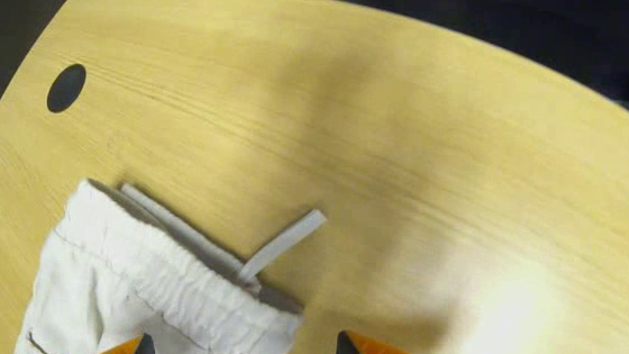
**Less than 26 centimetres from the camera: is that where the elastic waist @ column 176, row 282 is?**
yep

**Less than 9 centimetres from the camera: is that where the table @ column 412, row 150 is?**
nope

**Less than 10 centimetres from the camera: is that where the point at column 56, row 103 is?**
nope

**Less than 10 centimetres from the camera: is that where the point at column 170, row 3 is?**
nope

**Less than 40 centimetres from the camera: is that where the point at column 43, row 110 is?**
yep

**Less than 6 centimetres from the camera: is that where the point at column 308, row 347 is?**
nope

